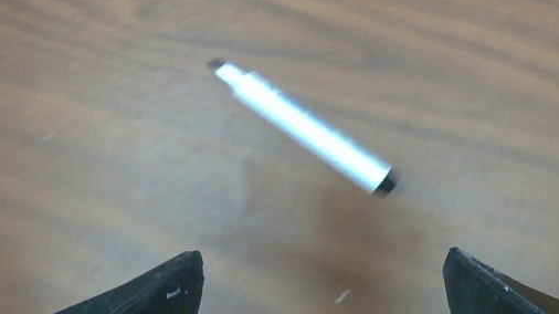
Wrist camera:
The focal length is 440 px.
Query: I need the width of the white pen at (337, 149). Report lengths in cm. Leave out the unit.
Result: 1.6
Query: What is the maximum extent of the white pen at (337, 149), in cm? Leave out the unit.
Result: 11.5
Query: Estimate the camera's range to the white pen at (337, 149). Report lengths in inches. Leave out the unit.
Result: 8.6
